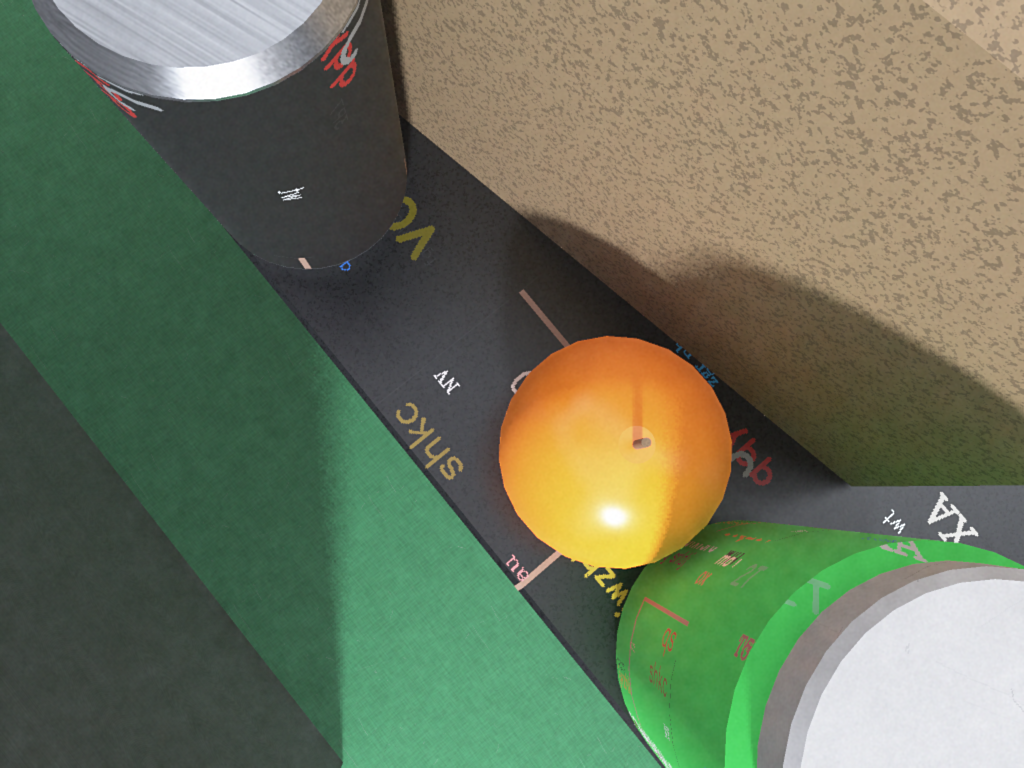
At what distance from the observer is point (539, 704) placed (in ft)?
3.314

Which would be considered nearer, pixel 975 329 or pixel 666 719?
pixel 975 329

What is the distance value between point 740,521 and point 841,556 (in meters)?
0.094

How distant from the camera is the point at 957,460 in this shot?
19.7 centimetres

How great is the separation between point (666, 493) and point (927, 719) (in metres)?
0.081

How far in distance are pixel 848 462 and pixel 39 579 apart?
0.687 meters

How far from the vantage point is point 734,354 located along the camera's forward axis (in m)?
0.241

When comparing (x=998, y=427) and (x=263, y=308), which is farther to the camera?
(x=263, y=308)

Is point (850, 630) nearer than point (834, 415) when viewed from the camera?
Yes

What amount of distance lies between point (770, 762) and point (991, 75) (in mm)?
112

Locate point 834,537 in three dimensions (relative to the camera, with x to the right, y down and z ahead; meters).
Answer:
(0.073, 0.035, 0.175)

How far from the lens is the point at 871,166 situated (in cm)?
13.2

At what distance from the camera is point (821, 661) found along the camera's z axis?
0.432 ft

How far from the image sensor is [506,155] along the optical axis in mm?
236

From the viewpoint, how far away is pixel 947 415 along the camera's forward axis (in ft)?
0.598

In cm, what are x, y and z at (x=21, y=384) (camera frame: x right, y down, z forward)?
(-59.7, 0.1, 94.4)

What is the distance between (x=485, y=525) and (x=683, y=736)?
10.0 cm

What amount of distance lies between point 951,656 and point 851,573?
0.074 ft

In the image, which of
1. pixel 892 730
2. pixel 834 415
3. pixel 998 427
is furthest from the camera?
pixel 834 415

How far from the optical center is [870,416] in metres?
0.211

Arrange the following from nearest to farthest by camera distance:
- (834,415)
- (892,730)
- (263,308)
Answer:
(892,730)
(834,415)
(263,308)

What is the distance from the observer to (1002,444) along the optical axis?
0.176 metres

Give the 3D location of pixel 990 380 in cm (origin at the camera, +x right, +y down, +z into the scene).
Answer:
(9.8, -0.1, 15.9)
